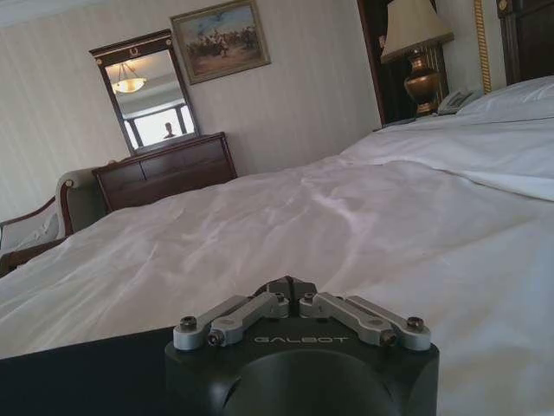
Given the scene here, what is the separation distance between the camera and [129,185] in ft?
9.412

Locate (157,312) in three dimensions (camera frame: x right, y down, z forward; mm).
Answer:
(-149, 131, 436)

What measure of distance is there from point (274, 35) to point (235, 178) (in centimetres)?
143.1

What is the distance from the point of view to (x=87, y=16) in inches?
117.54

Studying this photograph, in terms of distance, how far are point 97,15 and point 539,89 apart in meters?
3.352

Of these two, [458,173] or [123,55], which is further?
[123,55]

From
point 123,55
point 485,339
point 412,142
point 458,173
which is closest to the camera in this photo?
point 485,339

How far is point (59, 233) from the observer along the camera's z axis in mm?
2643

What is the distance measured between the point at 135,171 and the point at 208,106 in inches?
37.40

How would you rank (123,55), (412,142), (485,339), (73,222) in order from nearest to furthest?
1. (485,339)
2. (412,142)
3. (73,222)
4. (123,55)

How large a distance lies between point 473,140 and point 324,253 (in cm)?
41.7

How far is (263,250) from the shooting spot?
532mm

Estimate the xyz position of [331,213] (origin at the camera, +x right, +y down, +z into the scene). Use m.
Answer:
(0.111, 0.005, 0.640)

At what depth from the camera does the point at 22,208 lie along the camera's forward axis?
10.539 feet

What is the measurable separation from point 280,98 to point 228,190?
89.94 inches

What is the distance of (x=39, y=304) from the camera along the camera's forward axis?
56.2 centimetres

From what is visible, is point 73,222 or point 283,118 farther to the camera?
point 283,118

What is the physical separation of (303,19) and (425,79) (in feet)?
5.202

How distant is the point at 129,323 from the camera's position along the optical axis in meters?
0.422

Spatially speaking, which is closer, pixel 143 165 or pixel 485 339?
pixel 485 339

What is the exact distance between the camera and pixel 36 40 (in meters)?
2.974

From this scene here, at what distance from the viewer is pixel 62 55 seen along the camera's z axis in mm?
3020

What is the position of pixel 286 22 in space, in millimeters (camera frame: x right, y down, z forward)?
(133, -1767, 3169)
